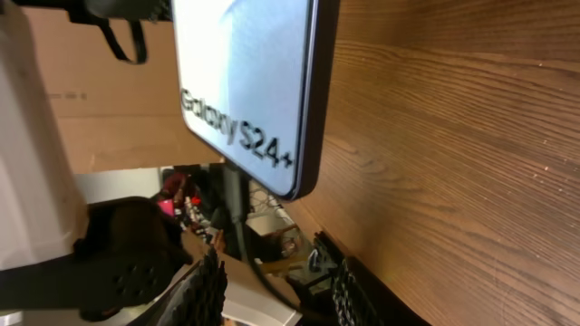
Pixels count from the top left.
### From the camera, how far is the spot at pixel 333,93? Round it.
53 centimeters

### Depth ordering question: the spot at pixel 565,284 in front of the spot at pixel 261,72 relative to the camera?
nope

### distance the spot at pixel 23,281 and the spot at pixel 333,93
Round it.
47 centimeters

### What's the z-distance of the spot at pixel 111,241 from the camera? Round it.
24 centimeters

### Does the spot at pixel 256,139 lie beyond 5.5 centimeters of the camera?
yep

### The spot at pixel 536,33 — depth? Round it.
25 centimeters

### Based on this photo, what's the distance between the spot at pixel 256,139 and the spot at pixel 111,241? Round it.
22 centimeters

